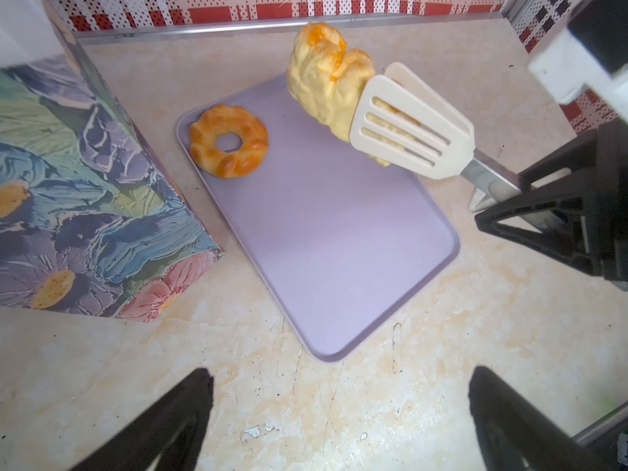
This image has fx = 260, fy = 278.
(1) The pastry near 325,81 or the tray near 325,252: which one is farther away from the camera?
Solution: It's the tray.
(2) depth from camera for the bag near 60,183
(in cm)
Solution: That's 15.1 centimeters.
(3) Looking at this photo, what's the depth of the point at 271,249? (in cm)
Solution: 35.9 centimeters or so.
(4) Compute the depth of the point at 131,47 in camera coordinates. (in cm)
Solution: The point at 131,47 sits about 43.8 centimeters away.
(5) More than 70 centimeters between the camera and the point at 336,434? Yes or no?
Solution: no
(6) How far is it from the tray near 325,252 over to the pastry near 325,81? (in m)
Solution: My estimate is 0.217 meters.
